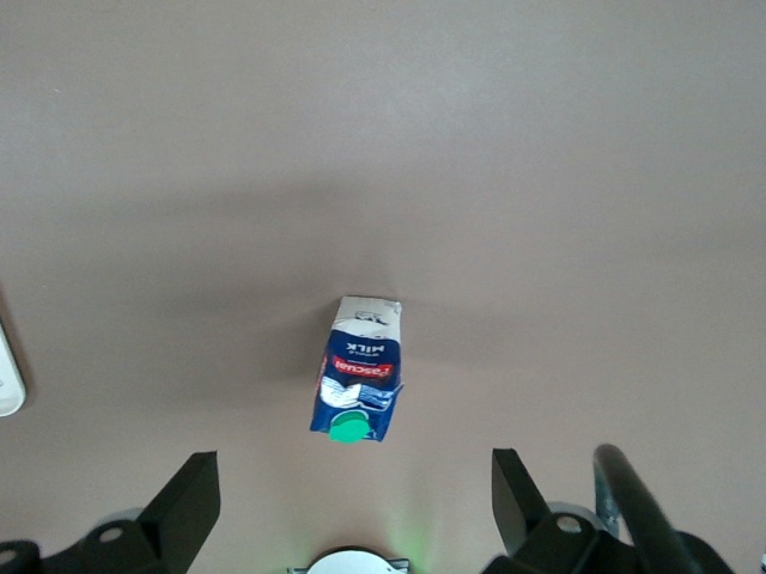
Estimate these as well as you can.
The straight-line distance between the gripper tips and the milk is 22.7 centimetres.
